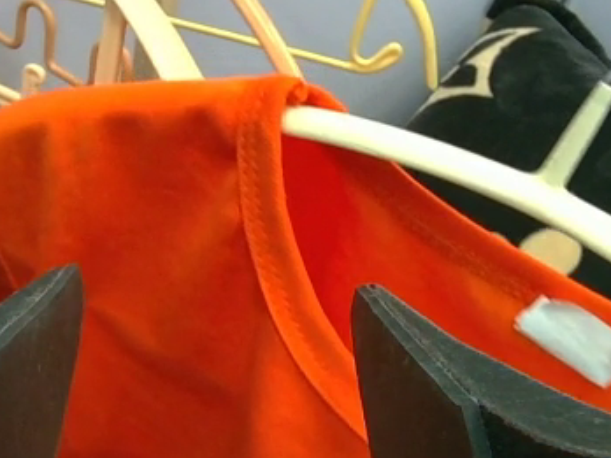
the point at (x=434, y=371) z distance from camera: 3.9 inches
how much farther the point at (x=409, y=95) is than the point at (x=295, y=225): 24.1 inches
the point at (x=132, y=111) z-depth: 8.0 inches
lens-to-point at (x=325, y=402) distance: 7.7 inches
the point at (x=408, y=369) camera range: 4.3 inches
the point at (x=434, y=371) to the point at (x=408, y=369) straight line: 0.5 inches
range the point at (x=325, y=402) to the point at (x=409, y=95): 26.3 inches
